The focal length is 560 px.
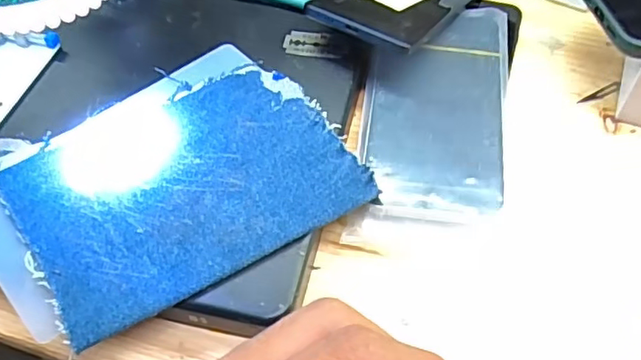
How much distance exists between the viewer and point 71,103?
14.74 inches

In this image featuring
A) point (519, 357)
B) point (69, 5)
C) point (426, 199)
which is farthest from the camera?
point (426, 199)

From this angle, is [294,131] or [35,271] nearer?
[35,271]

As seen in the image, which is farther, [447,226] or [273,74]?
[273,74]

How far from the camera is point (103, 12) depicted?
0.39m

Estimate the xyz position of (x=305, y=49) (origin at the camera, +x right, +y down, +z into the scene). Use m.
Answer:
(-0.010, -0.083, 0.360)

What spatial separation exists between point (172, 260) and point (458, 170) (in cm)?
15.8

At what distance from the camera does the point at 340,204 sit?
0.29 metres

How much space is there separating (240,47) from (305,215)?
134mm

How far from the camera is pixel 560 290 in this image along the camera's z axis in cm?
28.0

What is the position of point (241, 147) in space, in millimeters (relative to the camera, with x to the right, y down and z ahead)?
(-44, -18, 314)

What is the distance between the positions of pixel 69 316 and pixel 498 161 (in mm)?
231

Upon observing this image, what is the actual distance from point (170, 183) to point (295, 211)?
0.226ft

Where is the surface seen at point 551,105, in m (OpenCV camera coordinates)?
(0.144, -0.047, 0.351)

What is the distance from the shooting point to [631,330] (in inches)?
10.56

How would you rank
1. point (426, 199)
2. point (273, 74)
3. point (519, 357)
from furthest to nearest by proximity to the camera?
point (273, 74) > point (426, 199) > point (519, 357)

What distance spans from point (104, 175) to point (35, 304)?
0.07 metres

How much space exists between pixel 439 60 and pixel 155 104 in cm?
17.5

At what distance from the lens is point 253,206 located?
11.44 inches

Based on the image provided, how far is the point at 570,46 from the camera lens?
0.38 m

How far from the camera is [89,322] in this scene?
253 millimetres

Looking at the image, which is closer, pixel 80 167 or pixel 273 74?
pixel 80 167

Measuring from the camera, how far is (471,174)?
30.8 cm
